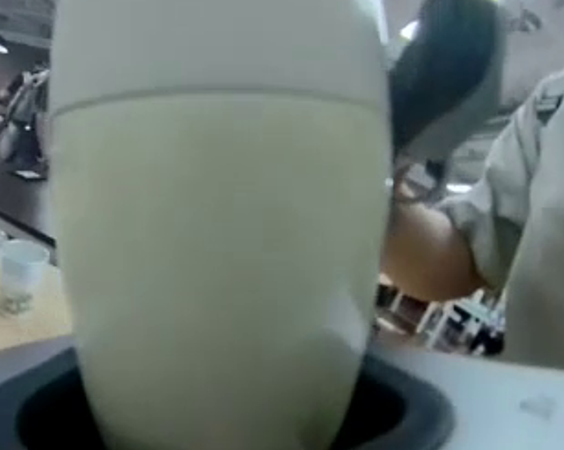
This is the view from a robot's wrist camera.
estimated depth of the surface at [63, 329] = 13 in.
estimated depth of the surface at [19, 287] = 11 in.
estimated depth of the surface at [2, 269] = 10 in.
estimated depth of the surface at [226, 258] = 2 in.
